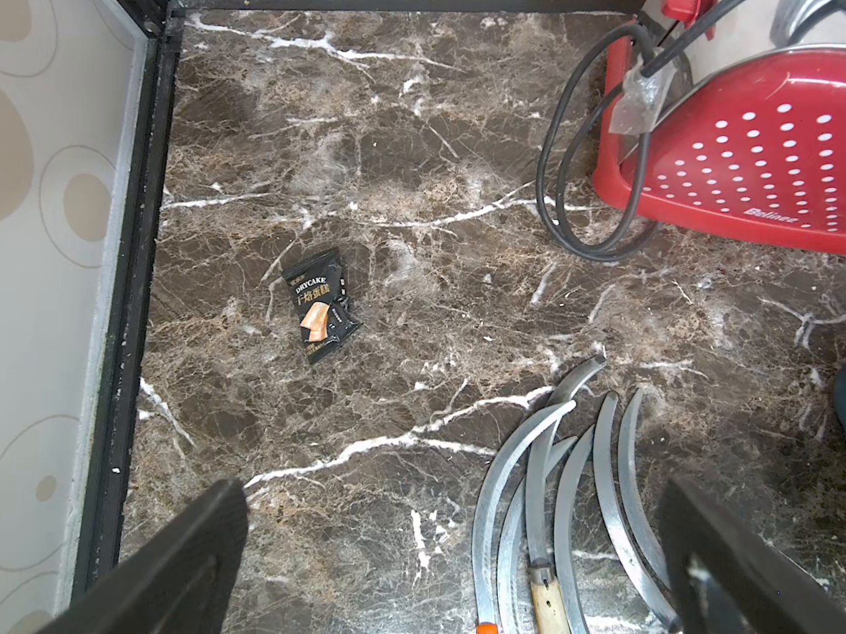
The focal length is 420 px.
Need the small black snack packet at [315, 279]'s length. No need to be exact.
8 centimeters
